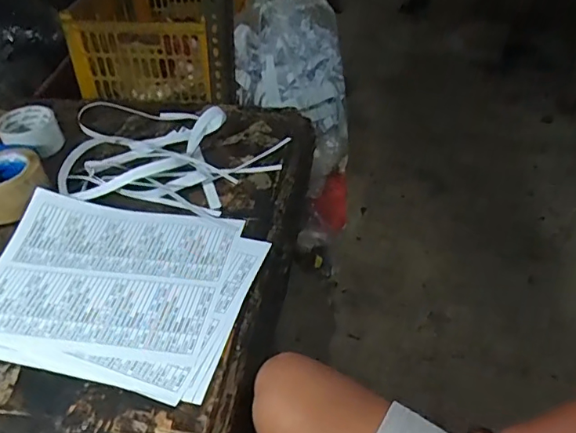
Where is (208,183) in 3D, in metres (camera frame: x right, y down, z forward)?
(-0.110, -0.044, 0.708)

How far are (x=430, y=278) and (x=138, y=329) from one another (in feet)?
3.939

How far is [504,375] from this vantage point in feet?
4.206

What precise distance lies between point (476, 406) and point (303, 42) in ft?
3.136

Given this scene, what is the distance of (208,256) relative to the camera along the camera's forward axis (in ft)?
1.988

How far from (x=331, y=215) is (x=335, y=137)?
6.18 inches

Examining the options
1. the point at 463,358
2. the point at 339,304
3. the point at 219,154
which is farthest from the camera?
the point at 339,304

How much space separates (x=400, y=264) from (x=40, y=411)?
51.98 inches

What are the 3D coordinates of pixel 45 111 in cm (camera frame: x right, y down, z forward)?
(-37.4, -16.0, 79.9)

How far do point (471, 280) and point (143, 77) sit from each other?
1.140 m

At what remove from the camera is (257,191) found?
0.691 meters

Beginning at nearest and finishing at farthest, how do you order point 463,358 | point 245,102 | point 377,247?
point 245,102, point 463,358, point 377,247

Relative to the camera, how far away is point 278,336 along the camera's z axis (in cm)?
139.8

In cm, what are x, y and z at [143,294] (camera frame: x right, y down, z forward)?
(-16.1, 8.7, 56.5)

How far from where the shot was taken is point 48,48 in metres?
1.139

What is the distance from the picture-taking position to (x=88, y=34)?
37.26 inches

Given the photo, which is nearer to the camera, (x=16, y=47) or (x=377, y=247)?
(x=16, y=47)

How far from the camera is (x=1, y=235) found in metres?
0.650

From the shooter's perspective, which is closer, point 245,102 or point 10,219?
point 10,219

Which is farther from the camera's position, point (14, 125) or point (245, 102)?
point (245, 102)

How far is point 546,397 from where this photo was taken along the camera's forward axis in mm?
1249

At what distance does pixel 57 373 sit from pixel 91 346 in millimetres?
39

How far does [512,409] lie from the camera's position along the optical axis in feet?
4.072
